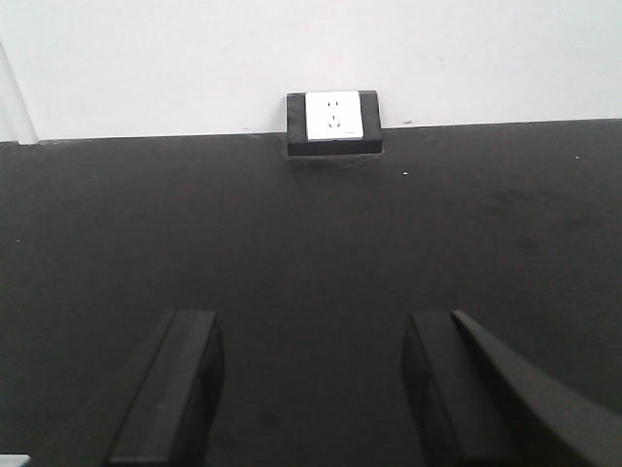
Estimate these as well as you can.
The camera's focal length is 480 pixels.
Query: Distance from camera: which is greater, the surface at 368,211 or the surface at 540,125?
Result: surface at 540,125
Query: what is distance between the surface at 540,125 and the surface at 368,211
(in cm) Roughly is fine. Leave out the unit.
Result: 38
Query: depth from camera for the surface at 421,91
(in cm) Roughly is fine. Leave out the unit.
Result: 77
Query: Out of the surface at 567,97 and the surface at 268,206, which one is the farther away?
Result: surface at 567,97
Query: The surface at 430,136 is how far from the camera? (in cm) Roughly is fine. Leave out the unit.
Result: 77
